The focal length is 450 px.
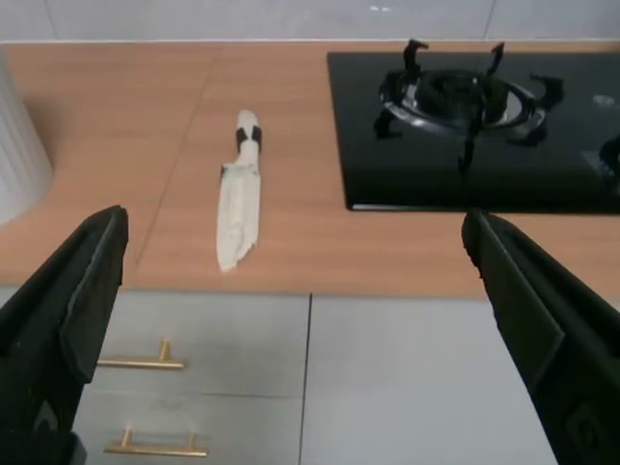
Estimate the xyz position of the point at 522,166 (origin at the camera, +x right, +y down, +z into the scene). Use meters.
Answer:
(0.234, -0.074, 0.525)

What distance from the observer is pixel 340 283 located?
39.5 cm

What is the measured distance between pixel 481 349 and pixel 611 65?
1.665ft

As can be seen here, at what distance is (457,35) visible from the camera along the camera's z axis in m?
0.836

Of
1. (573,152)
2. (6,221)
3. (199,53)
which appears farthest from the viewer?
(199,53)

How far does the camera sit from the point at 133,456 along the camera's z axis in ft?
2.274

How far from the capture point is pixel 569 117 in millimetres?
602

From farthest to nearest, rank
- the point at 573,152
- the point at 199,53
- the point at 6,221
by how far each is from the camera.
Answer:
1. the point at 199,53
2. the point at 573,152
3. the point at 6,221

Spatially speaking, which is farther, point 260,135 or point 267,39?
point 267,39

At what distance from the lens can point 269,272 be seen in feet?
1.297

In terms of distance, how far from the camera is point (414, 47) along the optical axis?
685 mm

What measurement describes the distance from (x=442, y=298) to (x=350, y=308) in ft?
0.270

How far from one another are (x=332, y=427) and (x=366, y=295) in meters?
0.373

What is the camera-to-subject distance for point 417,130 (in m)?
0.560

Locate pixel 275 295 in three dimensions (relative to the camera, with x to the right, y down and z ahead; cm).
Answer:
(-3.2, 5.6, 39.7)

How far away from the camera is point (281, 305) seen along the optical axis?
0.422m

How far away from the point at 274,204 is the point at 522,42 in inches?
25.09

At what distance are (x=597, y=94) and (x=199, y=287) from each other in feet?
1.978

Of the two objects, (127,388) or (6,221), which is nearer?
(6,221)

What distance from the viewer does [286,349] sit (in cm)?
49.6

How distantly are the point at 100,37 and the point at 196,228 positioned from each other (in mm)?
590

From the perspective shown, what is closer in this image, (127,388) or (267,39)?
(127,388)

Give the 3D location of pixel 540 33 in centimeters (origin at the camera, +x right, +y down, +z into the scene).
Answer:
(41.1, -35.7, 84.7)
